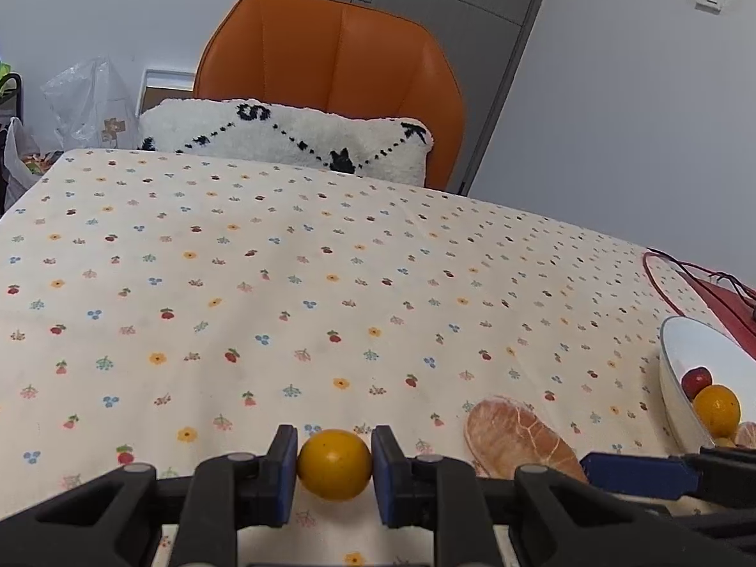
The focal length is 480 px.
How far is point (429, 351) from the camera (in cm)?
25.7
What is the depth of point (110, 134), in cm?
131.8
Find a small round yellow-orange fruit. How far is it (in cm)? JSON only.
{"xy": [334, 461], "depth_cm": 13.9}
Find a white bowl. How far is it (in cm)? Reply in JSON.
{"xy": [689, 342], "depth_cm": 30.6}
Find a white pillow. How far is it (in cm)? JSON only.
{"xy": [234, 129], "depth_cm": 61.4}
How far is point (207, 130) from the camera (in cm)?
60.1
